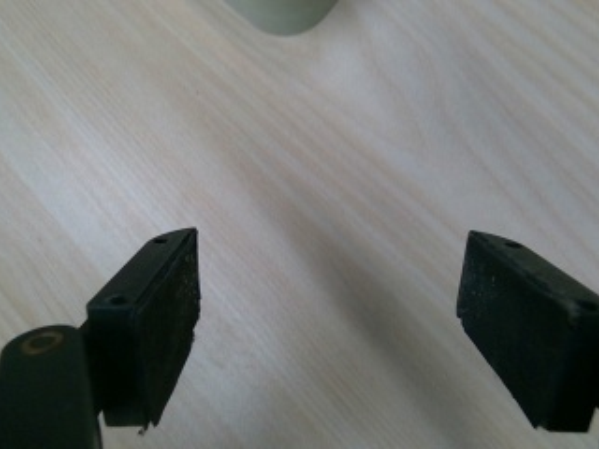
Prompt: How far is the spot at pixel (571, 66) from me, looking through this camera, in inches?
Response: Around 6.2in.

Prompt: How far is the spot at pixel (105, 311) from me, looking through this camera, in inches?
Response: Around 2.5in.

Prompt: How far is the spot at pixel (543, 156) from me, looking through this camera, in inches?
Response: Around 6.1in.

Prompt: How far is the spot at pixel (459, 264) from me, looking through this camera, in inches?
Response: Around 6.2in.

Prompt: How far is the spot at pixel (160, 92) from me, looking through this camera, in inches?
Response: Around 6.7in.

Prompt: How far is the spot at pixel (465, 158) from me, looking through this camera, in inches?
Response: Around 6.2in.

